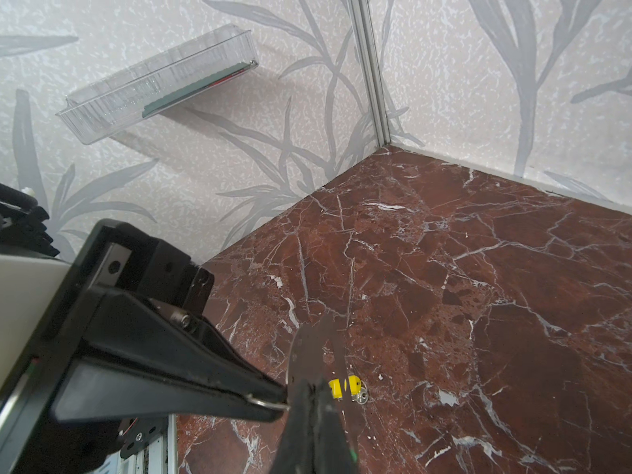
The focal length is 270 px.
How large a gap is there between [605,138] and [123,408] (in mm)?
623

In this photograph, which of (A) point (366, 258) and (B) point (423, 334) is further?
(A) point (366, 258)

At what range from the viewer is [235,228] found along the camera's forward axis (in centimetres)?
76.4

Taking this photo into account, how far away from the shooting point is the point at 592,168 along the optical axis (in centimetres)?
44.0

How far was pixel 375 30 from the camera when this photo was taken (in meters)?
0.666

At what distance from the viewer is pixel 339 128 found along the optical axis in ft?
2.564

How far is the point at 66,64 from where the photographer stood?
48.5 centimetres

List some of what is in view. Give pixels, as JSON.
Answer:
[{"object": "flat grey plate", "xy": [305, 352]}, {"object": "yellow key", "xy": [336, 388]}]

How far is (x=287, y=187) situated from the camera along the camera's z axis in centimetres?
78.5

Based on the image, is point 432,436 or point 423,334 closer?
point 432,436

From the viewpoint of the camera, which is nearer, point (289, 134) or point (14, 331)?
point (14, 331)

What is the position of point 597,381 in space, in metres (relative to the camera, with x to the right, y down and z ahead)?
(0.287, 0.138, 0.278)

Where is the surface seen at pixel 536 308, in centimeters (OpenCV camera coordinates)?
(28.0, 8.5, 34.6)

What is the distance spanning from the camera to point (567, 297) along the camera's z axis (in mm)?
344

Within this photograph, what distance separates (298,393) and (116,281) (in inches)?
4.13

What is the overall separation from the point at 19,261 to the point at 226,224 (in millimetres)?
675

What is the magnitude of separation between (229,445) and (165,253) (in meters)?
0.332

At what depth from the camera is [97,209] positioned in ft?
1.967
